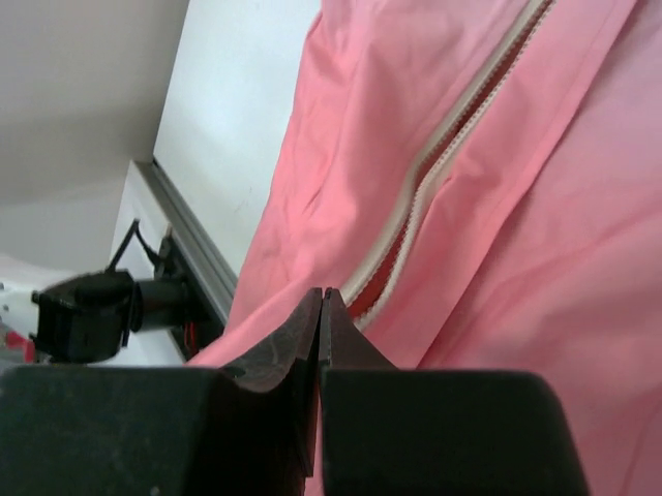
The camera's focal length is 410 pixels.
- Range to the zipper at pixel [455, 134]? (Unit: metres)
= 0.231
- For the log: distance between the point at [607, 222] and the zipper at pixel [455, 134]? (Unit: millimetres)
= 90
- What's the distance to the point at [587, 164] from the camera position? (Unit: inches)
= 7.8
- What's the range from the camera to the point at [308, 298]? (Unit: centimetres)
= 12.7
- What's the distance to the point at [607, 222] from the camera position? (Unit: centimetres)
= 19.0
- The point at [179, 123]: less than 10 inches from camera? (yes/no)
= No
